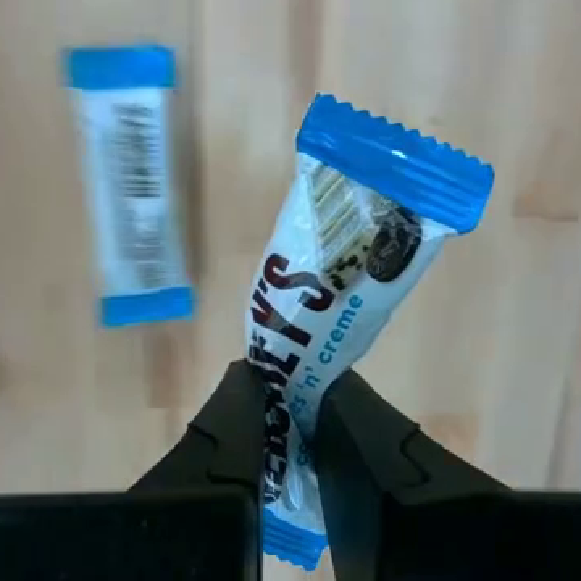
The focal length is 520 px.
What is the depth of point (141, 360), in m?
0.210
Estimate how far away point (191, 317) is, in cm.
20.8
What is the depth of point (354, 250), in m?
0.083
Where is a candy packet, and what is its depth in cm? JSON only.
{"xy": [120, 78], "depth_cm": 17.1}
